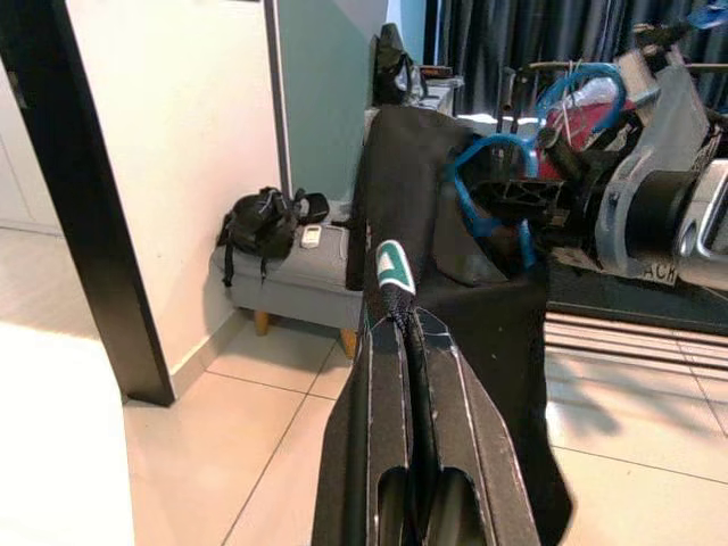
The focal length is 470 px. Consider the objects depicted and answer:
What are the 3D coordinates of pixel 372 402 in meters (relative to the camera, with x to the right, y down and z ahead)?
(0.001, 0.021, 0.074)

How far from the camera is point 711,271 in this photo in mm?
208

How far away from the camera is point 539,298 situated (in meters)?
0.215

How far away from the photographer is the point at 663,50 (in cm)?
23.4

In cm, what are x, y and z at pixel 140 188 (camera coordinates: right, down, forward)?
(-47.3, -17.5, 96.3)

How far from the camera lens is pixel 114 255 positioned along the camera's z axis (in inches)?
37.70

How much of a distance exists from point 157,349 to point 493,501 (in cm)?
111.9

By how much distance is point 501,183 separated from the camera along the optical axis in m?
0.268

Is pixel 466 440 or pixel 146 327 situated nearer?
pixel 466 440

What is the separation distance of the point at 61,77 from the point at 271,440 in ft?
2.681

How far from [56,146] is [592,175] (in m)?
0.980

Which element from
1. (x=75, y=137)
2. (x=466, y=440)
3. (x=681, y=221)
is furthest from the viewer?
(x=75, y=137)

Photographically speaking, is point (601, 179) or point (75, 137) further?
point (75, 137)

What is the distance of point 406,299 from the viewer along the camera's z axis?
0.361 ft

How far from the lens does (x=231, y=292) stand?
1.219m

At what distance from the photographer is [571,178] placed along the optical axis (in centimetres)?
24.8

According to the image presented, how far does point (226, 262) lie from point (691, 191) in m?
1.074

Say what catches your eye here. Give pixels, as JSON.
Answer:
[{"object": "grey ottoman", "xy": [302, 279]}]
